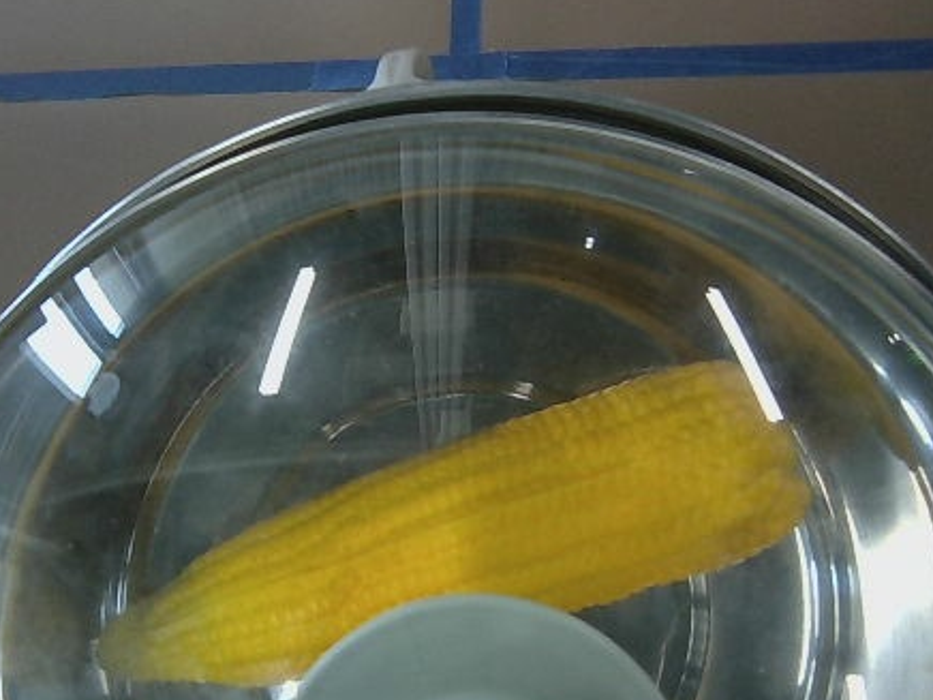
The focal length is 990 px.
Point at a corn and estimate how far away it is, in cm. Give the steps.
Pixel: (480, 523)
Endpoints: (103, 664), (790, 436)
Span in the image = √((790 - 103)² + (664 - 436)²) = 724 px
Real span ≈ 17.5 cm
Depth = focal length × real span / span in the image = 990 × 17.5 / 724 = 23.9 cm
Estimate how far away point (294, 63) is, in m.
0.33
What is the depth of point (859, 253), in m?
0.19
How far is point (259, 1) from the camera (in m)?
0.33
